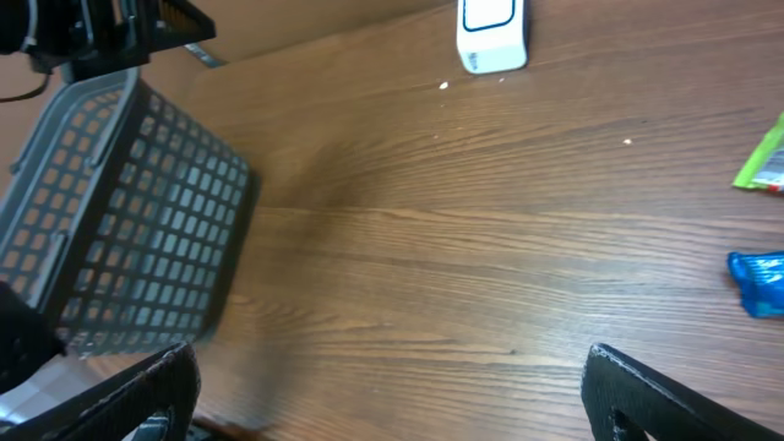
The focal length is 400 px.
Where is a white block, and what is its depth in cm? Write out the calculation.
Position in the image: (485, 55)
Edge pixels: (457, 37), (527, 37)
Size in the image = 527 − 457 = 70 px
True size ≈ 9.3 cm
Distance = focal length × true size / size in the image = 400 × 9.3 / 70 = 53.1 cm
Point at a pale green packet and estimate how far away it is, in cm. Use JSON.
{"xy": [761, 177], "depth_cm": 36.9}
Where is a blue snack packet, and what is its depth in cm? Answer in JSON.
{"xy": [755, 268], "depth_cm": 32.8}
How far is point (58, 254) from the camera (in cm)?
46.4
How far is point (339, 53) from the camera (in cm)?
77.6
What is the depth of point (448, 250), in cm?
52.0
